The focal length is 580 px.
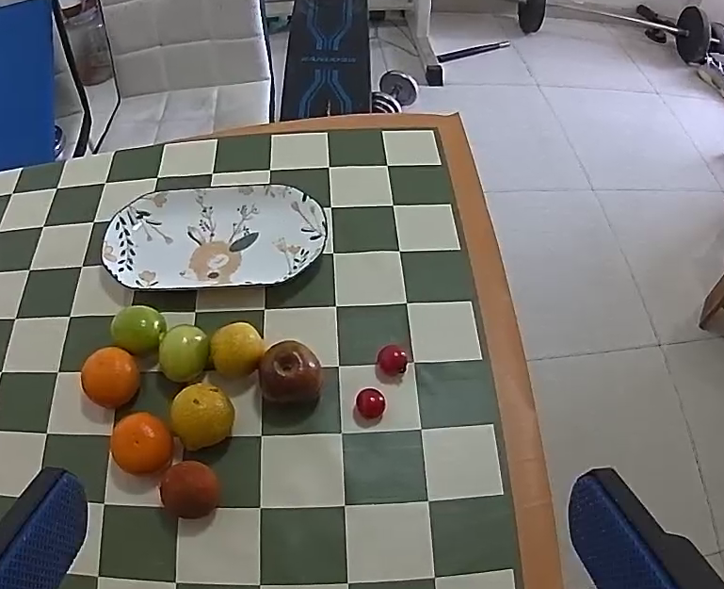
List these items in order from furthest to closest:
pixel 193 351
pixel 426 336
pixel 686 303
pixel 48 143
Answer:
pixel 686 303 → pixel 48 143 → pixel 426 336 → pixel 193 351

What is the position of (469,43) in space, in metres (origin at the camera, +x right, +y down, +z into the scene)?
(0.484, -1.104, 2.371)

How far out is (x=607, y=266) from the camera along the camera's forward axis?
1675 millimetres

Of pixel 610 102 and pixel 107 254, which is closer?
pixel 107 254

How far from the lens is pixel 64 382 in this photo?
0.599 metres

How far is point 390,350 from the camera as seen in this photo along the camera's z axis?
614 millimetres

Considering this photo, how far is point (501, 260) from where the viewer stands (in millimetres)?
712

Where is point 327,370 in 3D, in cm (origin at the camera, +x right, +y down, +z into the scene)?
(-3.7, 8.2, 62.1)

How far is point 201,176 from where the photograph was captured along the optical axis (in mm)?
786

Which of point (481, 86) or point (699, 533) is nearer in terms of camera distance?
point (699, 533)

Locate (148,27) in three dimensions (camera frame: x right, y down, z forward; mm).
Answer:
(-523, -669, 1269)

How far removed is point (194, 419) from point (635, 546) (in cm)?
49.4

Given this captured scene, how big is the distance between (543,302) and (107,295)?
1.239 metres

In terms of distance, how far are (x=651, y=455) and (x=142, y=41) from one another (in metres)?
1.669

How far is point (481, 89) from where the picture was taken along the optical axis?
2.167 m

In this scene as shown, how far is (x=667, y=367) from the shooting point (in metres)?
1.476

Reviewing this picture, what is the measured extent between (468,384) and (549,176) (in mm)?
1462

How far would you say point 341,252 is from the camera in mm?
713

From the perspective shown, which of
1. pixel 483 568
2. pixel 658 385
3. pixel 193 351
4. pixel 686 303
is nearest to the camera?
pixel 483 568

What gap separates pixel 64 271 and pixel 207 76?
2.885ft

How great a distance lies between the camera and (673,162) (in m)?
1.978

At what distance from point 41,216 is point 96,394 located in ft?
1.108

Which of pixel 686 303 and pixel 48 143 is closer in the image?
pixel 48 143
